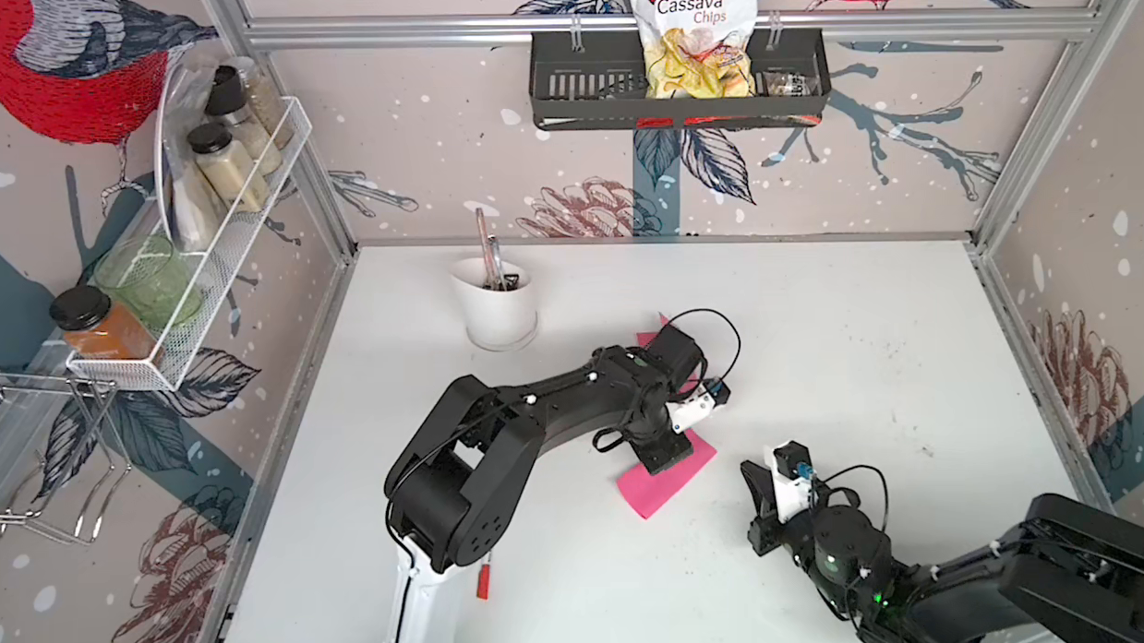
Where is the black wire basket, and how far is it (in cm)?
(574, 75), 96.4 cm
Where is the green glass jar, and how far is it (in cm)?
(146, 272), 72.1 cm
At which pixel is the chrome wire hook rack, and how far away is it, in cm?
(5, 451), 56.9 cm
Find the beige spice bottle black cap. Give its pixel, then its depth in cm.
(213, 146), 76.1 cm
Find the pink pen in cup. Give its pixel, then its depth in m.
(489, 253), 1.058 m
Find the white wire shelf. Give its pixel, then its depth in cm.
(224, 136), 77.4 cm
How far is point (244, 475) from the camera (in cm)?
97.3
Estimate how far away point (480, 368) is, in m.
1.08
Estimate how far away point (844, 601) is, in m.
0.69
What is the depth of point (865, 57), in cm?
103.7
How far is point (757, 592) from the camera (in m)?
0.84
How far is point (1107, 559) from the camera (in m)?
0.51
